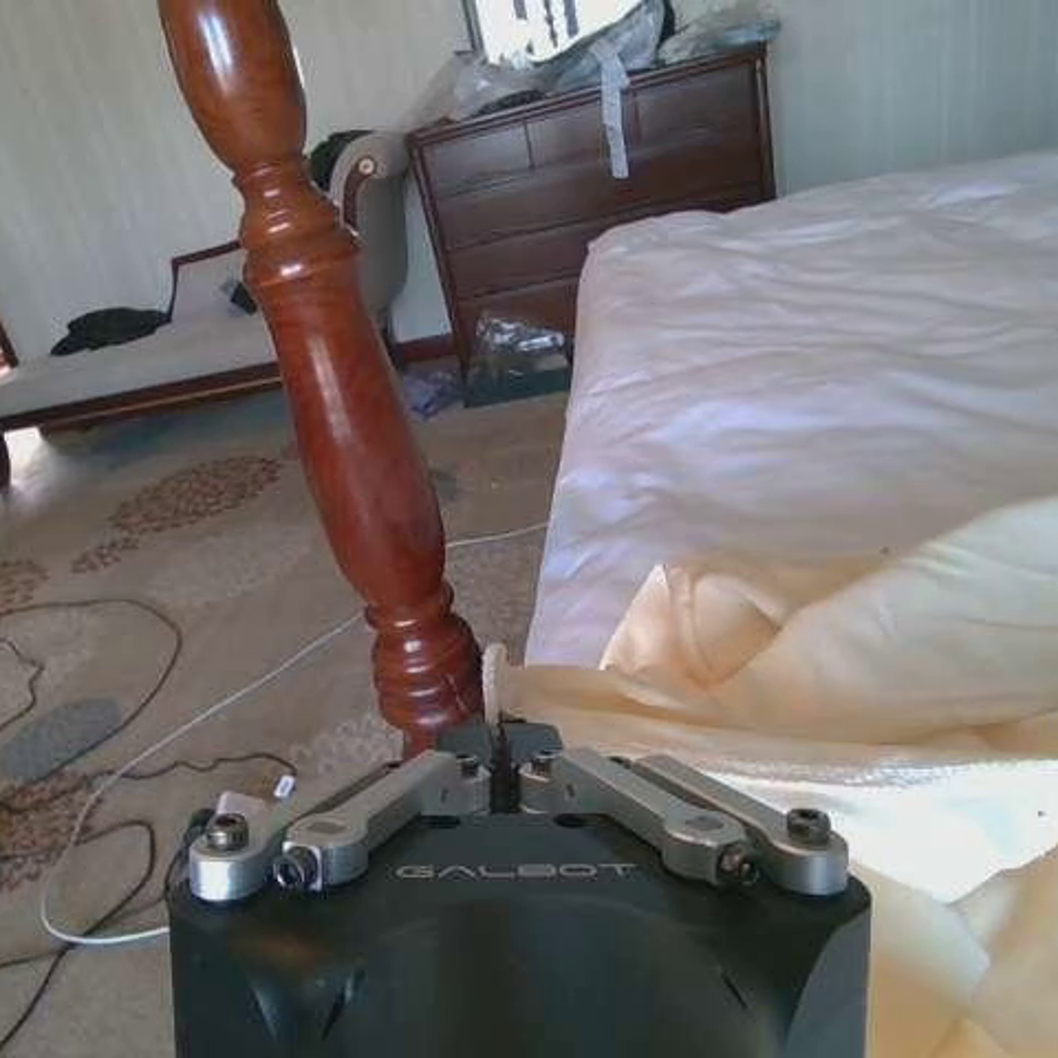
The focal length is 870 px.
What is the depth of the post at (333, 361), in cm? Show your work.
Physical size ≈ 7.9 cm
Opposite edges: (282, 378), (383, 345)
Size in pixels = √((383 − 282)² + (378 − 345)²) = 106 px
Depth = focal length × physical size / size in pixels = 870 × 7.9 / 106 = 64.8 cm
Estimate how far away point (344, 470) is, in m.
0.67
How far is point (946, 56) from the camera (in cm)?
300.6
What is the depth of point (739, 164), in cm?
283.0
